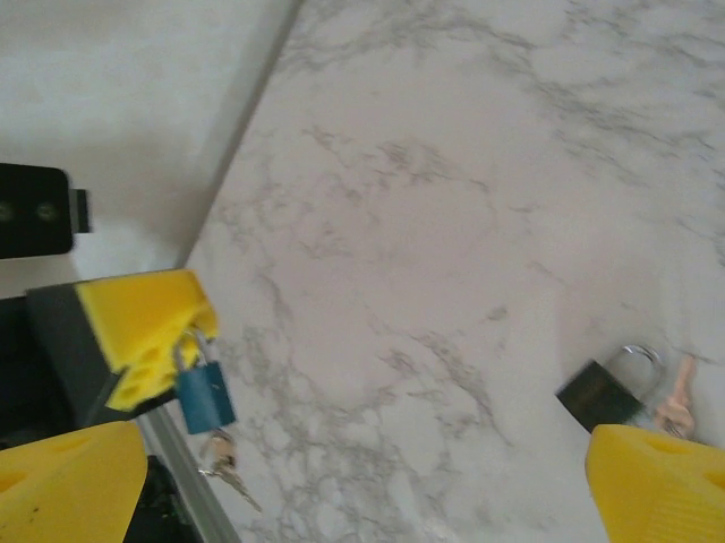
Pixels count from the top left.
**Question:** i need the depth for the blue padlock at (205, 390)
Give it in m. Leave out the unit.
**Answer:** 0.164

**Question:** Which is nearer to us in this shot, point (519, 391) or point (241, 434)?
**Answer:** point (519, 391)

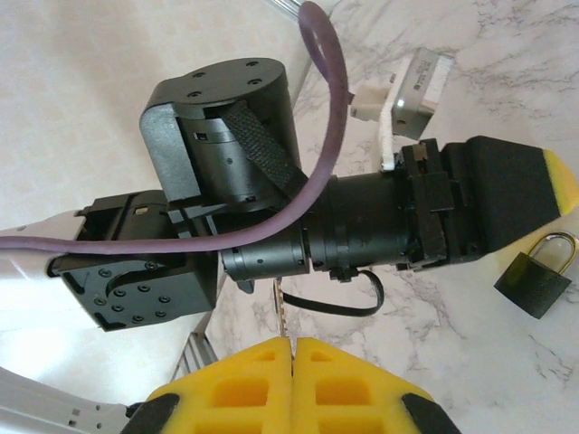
**Question:** i need the depth for the square black padlock at (533, 281)
Give it in m. Leave out the unit.
**Answer:** 0.205

**Question:** Which is nearer to us in this shot, the marble desk at (507, 381) or point (190, 363)?
**Answer:** marble desk at (507, 381)

